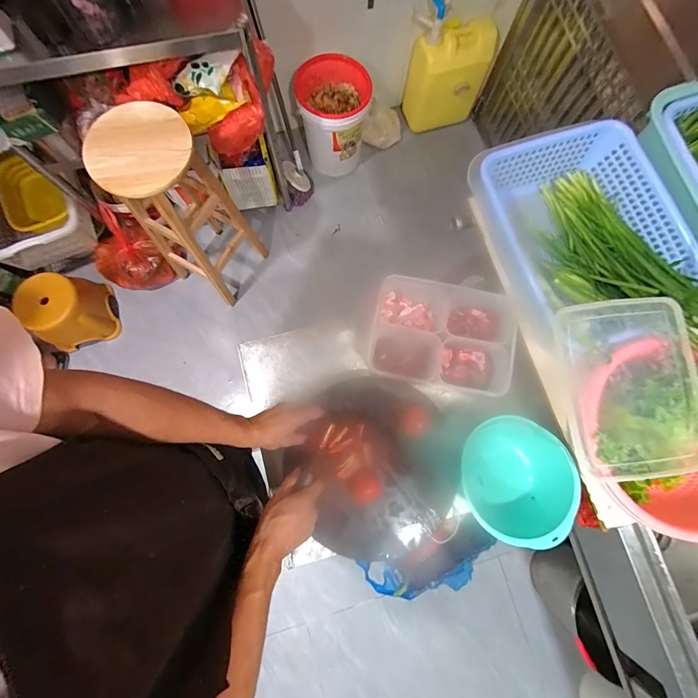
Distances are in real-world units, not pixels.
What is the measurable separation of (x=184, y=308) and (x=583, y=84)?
1.821m

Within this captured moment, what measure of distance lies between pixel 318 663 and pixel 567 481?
4.238 ft

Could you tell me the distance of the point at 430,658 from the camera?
4.143 ft

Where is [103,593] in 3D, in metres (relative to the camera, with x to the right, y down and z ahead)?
(-0.186, 0.185, 0.251)

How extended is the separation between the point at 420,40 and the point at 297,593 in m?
2.361

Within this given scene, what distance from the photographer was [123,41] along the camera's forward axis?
87.0 centimetres

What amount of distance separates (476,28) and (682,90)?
120.2 centimetres

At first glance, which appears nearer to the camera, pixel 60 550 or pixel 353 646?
pixel 60 550

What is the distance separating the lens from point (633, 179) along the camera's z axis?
2.276ft

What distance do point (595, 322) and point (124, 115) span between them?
127.6cm

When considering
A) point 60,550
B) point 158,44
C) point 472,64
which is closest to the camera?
point 60,550

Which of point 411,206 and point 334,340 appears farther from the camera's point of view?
point 411,206

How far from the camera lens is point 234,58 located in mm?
1007

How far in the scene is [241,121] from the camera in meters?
1.078

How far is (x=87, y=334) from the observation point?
4.688 ft

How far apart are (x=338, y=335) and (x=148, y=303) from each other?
123.2cm

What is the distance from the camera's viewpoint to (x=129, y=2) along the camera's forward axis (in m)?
0.836

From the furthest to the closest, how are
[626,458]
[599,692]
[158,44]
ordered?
[599,692], [158,44], [626,458]

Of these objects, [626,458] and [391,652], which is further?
[391,652]

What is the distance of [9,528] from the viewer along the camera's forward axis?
8.34 inches

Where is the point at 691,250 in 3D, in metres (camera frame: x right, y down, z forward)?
(0.652, -0.187, 0.631)

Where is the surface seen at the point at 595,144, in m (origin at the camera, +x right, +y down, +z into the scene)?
(0.522, -0.432, 0.702)

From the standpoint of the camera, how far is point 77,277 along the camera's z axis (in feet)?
4.958
